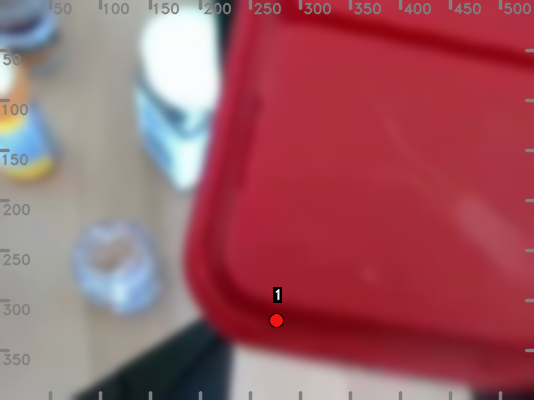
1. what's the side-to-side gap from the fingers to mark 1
14 mm left.
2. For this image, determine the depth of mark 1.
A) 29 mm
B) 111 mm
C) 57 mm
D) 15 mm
C)
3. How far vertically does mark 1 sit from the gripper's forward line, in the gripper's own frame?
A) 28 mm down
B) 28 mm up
B)
